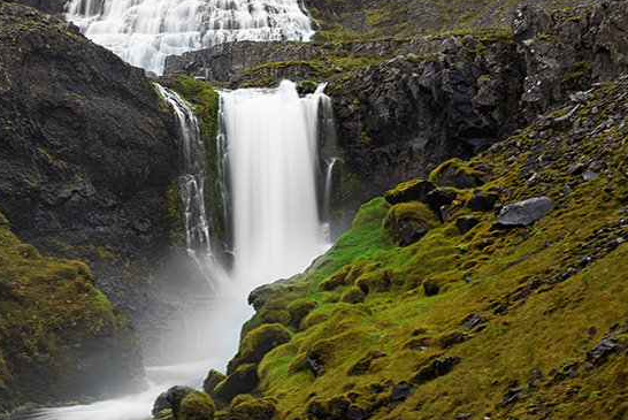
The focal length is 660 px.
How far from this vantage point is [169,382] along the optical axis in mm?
31363

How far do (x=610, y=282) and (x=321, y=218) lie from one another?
111ft

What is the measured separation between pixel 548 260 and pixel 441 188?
10.7 m

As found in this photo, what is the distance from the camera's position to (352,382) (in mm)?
18714

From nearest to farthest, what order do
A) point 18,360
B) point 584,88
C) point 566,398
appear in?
point 566,398 → point 18,360 → point 584,88

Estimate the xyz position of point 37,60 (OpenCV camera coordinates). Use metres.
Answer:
(-17.16, -9.27, 38.66)

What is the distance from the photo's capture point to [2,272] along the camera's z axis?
29484mm

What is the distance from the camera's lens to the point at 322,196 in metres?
49.8

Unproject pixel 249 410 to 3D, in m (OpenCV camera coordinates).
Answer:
(-1.89, 5.68, 18.98)

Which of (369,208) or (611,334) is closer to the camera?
(611,334)

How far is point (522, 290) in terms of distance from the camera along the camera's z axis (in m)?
19.0

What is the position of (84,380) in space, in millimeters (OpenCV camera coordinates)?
(-10292, 7623, 28909)

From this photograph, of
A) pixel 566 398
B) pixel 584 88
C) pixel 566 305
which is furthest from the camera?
pixel 584 88

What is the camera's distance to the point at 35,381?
90.7 feet

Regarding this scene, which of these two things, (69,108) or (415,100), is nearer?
(69,108)

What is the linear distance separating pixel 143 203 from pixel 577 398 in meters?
34.8

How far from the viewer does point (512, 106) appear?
42526 millimetres

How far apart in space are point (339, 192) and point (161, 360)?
1956cm

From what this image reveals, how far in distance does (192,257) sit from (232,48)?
116ft

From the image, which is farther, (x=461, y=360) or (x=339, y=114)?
(x=339, y=114)

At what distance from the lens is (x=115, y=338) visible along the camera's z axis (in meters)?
30.5

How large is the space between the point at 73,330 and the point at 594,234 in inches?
859

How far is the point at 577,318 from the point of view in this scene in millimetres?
15436
